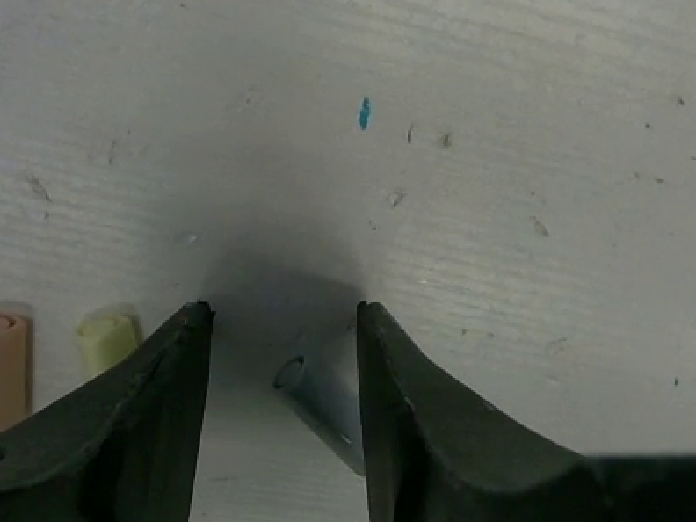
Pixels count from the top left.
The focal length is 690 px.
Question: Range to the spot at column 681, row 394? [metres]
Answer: About 0.172 metres.

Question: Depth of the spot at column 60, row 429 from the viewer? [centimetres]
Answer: Maybe 8.4 centimetres.

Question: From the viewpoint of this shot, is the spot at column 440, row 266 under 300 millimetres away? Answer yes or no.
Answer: Yes

